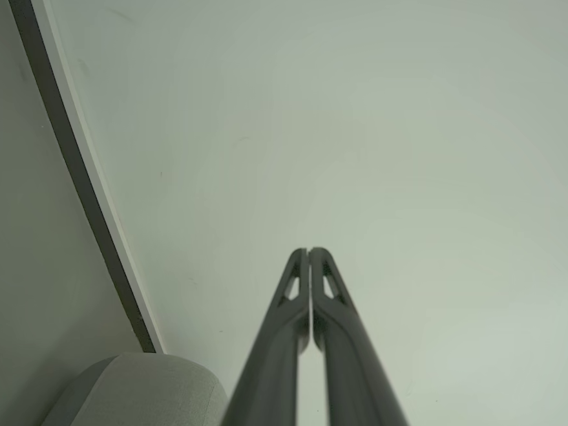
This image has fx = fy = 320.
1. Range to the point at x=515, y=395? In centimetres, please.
That's 94.8 cm.
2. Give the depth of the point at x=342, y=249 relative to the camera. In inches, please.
Its depth is about 28.9 in.
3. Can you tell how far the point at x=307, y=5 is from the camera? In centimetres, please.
Around 52.5 cm.
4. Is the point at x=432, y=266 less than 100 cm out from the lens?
yes
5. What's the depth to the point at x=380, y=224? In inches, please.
Roughly 27.5 in from the viewpoint.
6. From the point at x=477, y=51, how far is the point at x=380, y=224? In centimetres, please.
Roughly 36.6 cm in a straight line.
